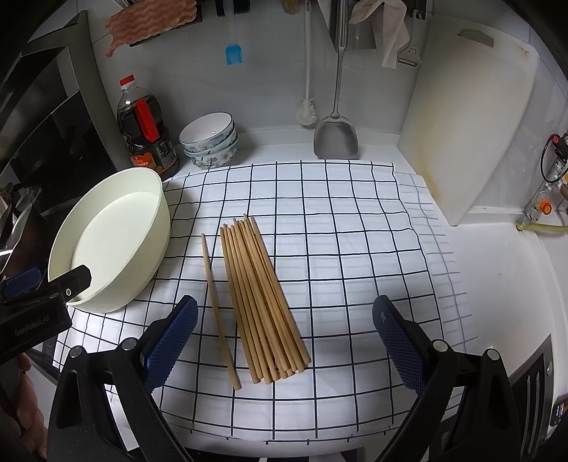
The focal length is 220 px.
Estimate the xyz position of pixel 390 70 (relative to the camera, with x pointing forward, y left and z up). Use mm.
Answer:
(325, -230, 375)

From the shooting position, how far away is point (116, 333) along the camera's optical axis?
237mm

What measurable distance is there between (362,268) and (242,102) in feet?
1.356

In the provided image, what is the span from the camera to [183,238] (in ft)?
1.101

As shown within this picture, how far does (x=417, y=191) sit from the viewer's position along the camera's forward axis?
374 mm

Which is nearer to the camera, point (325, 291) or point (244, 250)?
point (325, 291)

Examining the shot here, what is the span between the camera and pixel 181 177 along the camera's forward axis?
1.362ft

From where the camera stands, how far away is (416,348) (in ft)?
0.213

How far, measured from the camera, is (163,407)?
0.184 metres

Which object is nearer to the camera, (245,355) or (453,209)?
(245,355)

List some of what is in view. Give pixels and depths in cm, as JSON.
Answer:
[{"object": "checked cloth", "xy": [355, 231], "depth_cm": 33.3}, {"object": "stray chopstick", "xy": [216, 309], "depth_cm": 26.8}]

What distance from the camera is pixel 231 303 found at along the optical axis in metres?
0.275

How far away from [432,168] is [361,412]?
450mm

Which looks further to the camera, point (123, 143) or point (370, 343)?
point (123, 143)

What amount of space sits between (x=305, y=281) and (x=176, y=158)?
0.401 meters

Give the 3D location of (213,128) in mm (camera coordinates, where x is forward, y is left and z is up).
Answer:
(395, 149, 236)

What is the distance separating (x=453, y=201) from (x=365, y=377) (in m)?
0.344

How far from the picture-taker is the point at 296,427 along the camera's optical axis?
0.179 meters
